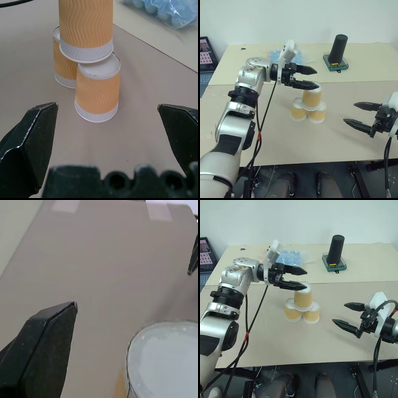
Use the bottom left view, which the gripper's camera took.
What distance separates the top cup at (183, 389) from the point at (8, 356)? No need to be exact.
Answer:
7 cm.
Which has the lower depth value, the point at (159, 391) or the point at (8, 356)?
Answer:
The point at (8, 356).
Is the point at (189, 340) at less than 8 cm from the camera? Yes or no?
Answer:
No.
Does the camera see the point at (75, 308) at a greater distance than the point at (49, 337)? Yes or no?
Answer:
Yes.
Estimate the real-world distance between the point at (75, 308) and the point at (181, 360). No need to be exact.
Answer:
5 cm.
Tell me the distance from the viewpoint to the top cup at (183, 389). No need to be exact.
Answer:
10 cm.
